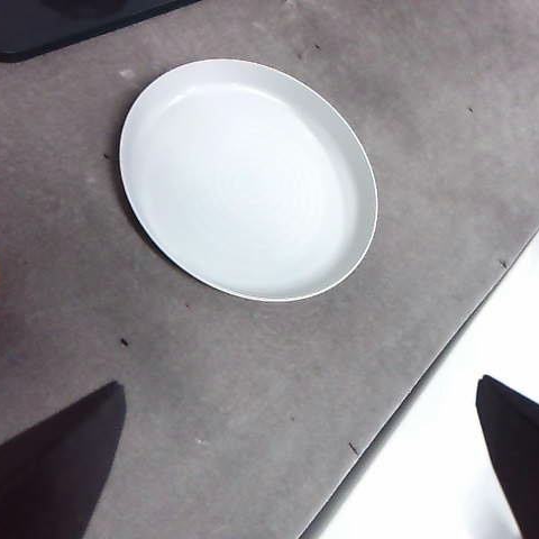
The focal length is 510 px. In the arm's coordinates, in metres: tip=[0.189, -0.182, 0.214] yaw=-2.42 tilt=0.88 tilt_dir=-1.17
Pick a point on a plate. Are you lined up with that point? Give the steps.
Plate: at (247, 176)
Spot straight below the gripper: (182, 468)
Gap right in the image ~ 0.024 m
Gap up in the image ~ 0.194 m
Image right, in the arm's axes = (cos(yaw), sin(yaw)) = (cos(-2.42), sin(-2.42)) = (-0.751, -0.661)
Image up, in the arm's axes = (-sin(yaw), cos(yaw)) = (0.661, -0.751)
Move = gap right * image right + gap up * image up = 0.024 * (-0.751, -0.661) + 0.194 * (0.661, -0.751) = (0.110, -0.162) m
Target = tip + move = (0.189, -0.182) + (0.110, -0.162) = (0.299, -0.344) m
Length of the move = sqrt(0.110**2 + (-0.162)**2) = 0.196 m
Lined up (within 0.02 m)? 0.196 >= 0.02, so no
